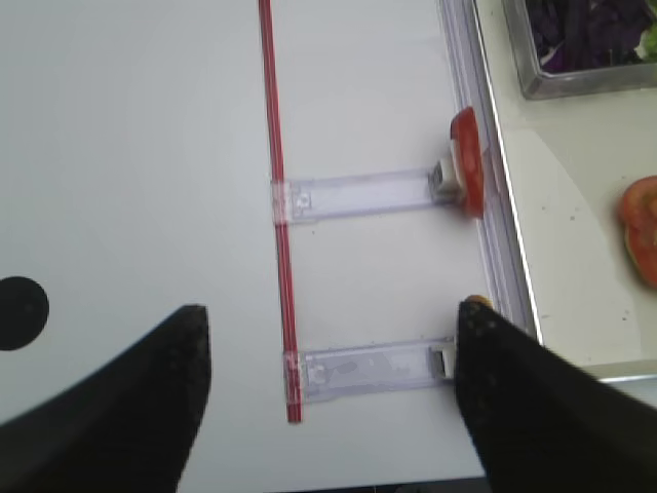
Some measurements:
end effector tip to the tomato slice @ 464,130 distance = 0.279 meters.
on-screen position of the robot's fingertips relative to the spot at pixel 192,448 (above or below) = Above.
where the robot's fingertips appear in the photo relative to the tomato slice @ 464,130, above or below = Below.
